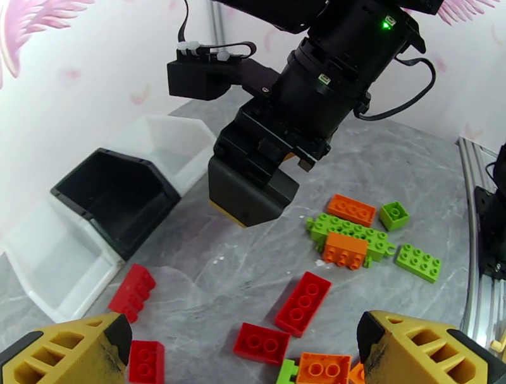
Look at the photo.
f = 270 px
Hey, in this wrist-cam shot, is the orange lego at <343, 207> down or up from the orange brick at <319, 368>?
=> up
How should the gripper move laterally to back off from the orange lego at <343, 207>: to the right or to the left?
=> left
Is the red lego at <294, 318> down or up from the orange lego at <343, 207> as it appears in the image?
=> down
